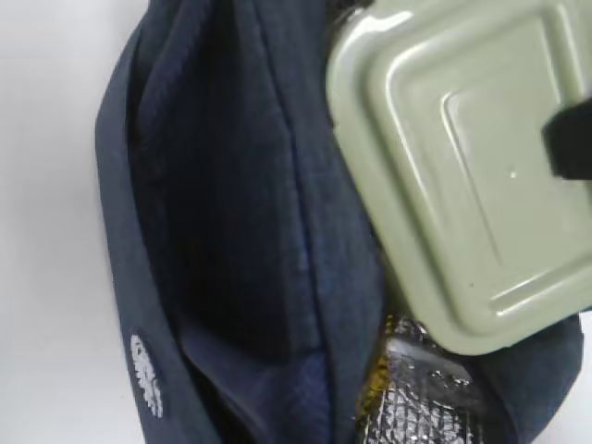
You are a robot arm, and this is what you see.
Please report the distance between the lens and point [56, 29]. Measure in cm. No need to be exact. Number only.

31

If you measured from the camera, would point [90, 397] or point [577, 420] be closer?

point [90, 397]

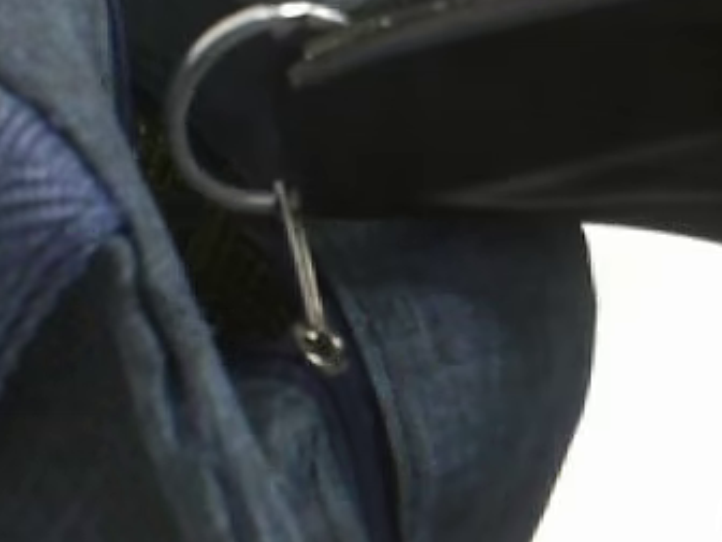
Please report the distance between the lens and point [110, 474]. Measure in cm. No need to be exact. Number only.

11

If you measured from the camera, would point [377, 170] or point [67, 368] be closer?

point [67, 368]

